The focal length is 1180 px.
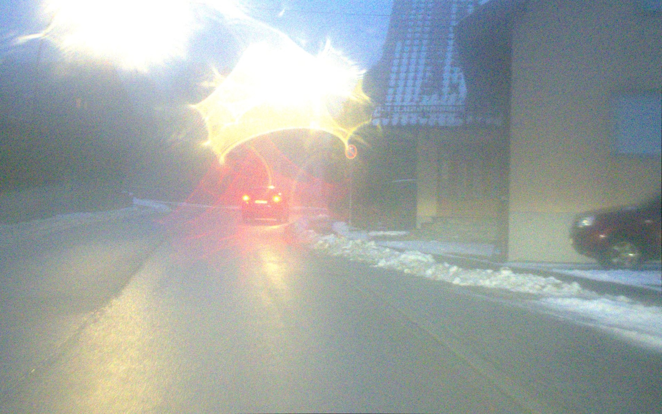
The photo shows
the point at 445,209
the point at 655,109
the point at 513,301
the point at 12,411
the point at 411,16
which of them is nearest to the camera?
the point at 12,411

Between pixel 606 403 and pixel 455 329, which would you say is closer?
pixel 606 403

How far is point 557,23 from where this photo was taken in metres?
23.2

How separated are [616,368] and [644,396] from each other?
1.49 meters

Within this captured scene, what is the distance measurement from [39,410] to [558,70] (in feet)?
55.3

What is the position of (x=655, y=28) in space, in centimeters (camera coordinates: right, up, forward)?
(635, 335, 2292)

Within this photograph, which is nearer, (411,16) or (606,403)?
(606,403)

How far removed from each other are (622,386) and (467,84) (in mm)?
22409

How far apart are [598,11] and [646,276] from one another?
21.4ft

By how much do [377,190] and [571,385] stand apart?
87.9 feet

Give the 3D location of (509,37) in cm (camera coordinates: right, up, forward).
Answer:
(381, 344, 2484)

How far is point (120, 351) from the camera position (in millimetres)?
11093

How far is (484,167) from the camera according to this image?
32.1 m

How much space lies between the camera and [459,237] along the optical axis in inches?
1190

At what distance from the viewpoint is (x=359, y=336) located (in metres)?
12.3

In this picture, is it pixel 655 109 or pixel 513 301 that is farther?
pixel 655 109

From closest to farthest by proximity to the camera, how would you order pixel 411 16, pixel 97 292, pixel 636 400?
pixel 636 400 < pixel 97 292 < pixel 411 16

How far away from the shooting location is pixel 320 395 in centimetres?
877

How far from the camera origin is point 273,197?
4888 cm

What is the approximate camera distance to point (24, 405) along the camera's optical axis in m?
8.38

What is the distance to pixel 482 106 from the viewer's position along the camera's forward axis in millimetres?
30260

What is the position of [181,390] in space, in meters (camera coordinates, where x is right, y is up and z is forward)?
(-1.12, -1.41, 8.95)

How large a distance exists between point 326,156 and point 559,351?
80.1ft
